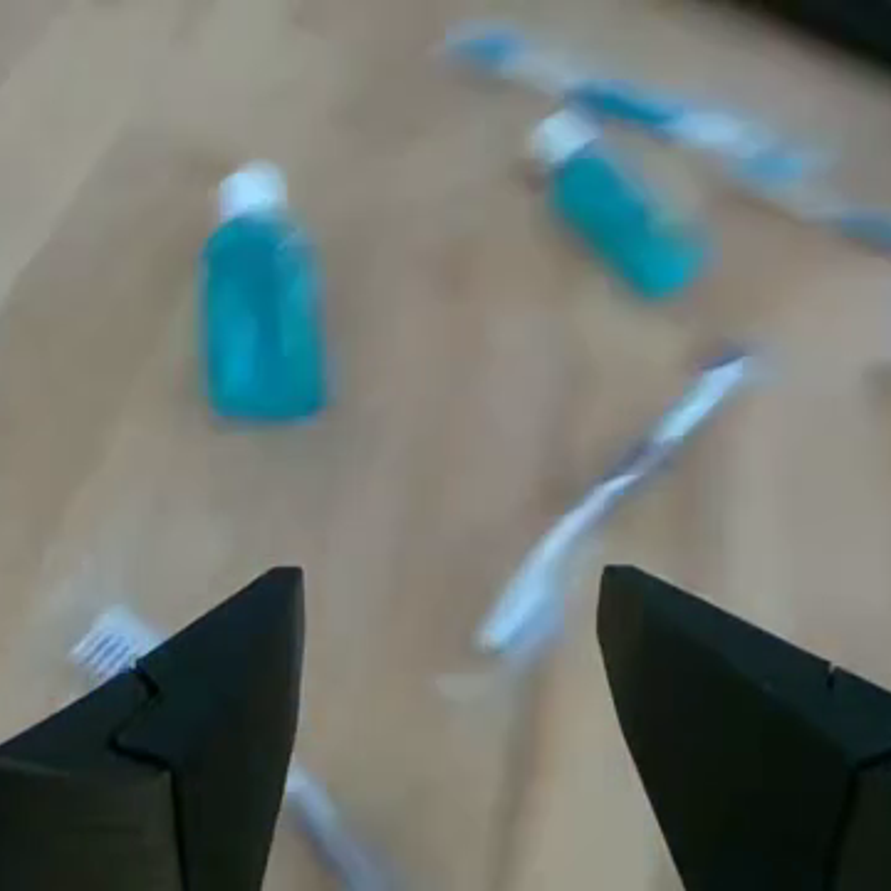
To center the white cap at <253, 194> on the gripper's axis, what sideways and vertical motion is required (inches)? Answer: The in-plane displacement from the gripper axis to the white cap at <253, 194> amounts to 2.0 inches left and 1.8 inches up.
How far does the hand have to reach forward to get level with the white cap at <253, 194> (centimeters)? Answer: Around 18.8 centimeters to go.
